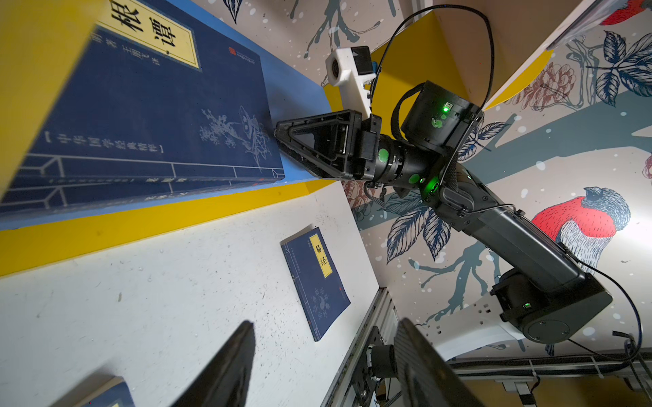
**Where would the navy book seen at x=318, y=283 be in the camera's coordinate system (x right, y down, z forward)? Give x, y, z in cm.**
(-1.5, 16.9, 48.8)

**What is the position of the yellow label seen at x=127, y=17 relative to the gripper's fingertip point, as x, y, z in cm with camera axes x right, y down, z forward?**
(-11.8, -15.3, 4.4)

